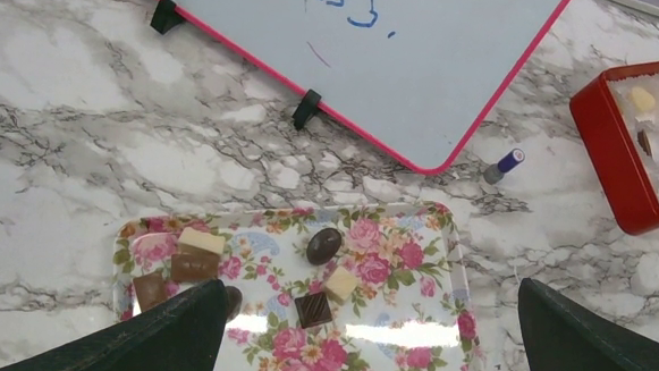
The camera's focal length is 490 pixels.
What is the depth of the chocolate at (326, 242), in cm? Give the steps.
Real span ≈ 3.6 cm
Endpoints: (308, 261), (338, 231)
Span in pixels = √((338 − 308)² + (261 − 231)²) = 42 px
Depth = focal length × real span / span in pixels = 490 × 3.6 / 42 = 42.0 cm
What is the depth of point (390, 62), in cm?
42.9
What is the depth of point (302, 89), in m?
0.452
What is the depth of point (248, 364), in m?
0.395
